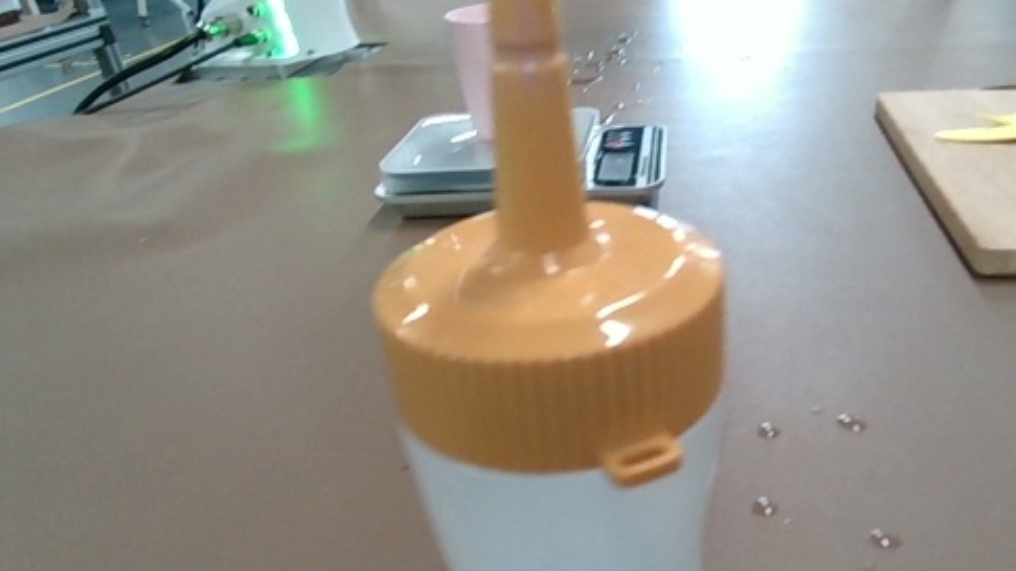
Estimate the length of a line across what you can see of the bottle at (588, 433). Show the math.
Real size ≈ 4.7 cm
Opposite edges: (404, 440), (720, 429)
Apparent size = √((720 − 404)² + (440 − 429)²) = 316 px
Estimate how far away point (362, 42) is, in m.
1.176
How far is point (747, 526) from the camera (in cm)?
29.7
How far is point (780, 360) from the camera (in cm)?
38.8
